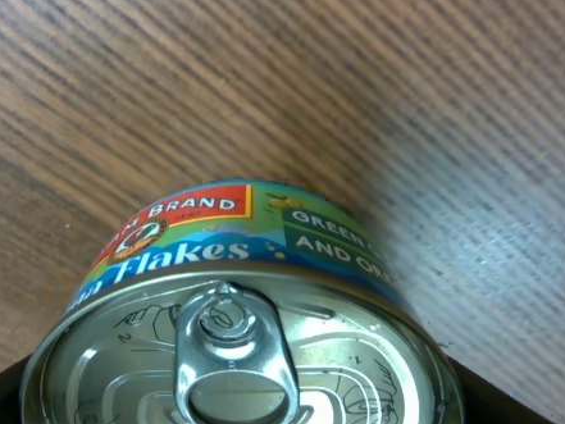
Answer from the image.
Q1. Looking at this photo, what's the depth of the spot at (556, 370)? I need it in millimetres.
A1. approximately 116 mm

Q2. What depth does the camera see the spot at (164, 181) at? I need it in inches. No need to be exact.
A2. approximately 3 in

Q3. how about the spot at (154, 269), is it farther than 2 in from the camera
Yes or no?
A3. yes

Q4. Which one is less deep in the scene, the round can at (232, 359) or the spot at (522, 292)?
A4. the round can at (232, 359)

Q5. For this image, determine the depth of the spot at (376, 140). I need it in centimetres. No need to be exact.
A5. approximately 8 cm

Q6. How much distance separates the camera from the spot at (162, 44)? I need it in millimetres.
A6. approximately 73 mm

